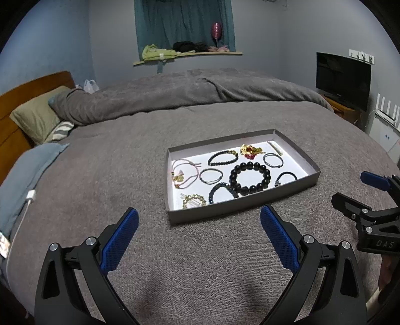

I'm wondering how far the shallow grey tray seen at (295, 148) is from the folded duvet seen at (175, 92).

approximately 63.7 centimetres

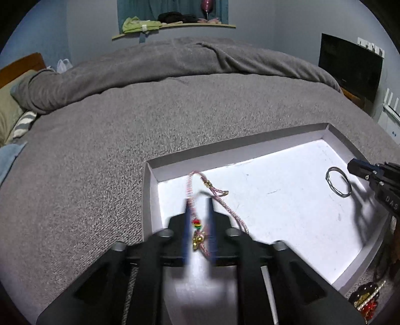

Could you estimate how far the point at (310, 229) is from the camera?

approximately 11.9 centimetres

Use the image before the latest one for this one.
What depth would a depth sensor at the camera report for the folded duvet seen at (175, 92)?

approximately 72.5 centimetres

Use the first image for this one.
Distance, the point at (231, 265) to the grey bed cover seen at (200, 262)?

approximately 4.1 centimetres

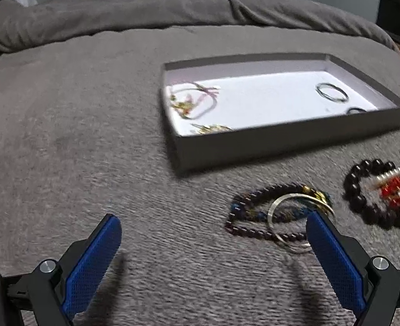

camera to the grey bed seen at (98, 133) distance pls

approximately 24.6 centimetres

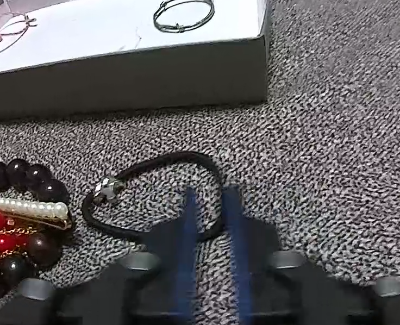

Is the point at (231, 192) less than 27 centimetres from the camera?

yes

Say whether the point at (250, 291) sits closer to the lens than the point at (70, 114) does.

yes

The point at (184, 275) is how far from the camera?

approximately 8.4 centimetres

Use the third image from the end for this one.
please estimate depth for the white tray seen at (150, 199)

approximately 13.5 centimetres

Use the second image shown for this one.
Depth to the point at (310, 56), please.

approximately 103.8 centimetres

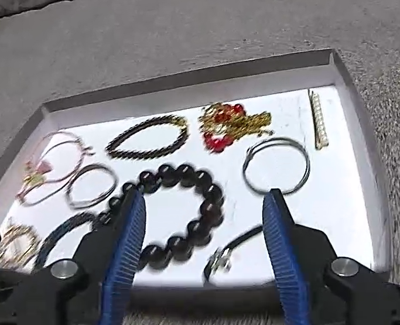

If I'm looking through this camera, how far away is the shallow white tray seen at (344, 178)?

approximately 21.7 centimetres

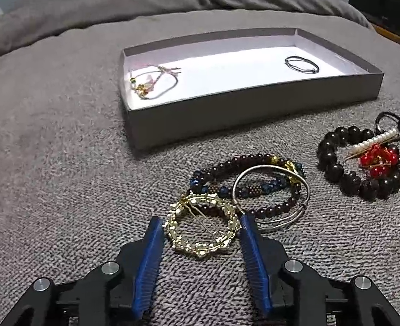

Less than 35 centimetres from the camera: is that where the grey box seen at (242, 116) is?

yes

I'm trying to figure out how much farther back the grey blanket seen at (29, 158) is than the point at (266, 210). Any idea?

approximately 5.1 centimetres

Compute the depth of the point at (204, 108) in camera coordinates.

approximately 17.2 centimetres

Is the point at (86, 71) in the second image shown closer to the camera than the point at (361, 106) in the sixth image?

no

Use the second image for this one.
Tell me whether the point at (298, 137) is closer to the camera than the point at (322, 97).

yes

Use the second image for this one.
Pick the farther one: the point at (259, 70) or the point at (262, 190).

the point at (259, 70)

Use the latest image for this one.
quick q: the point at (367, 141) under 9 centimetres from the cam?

no

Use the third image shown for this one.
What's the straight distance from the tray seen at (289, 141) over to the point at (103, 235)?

approximately 16.5 centimetres

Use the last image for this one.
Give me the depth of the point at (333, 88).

approximately 19.8 centimetres

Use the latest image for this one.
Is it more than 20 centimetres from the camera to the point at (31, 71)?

yes

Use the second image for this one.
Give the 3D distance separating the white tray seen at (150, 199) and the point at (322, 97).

approximately 60.7 centimetres

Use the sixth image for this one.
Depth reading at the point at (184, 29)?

approximately 46.2 centimetres

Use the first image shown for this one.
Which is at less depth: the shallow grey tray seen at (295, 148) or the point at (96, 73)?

the shallow grey tray seen at (295, 148)

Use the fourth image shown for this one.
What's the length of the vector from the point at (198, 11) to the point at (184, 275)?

approximately 20.2 centimetres

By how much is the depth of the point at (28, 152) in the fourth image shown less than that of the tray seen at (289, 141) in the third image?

3.0 centimetres

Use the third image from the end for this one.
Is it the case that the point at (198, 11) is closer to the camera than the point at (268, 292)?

no

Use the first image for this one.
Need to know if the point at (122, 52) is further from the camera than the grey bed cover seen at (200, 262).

yes

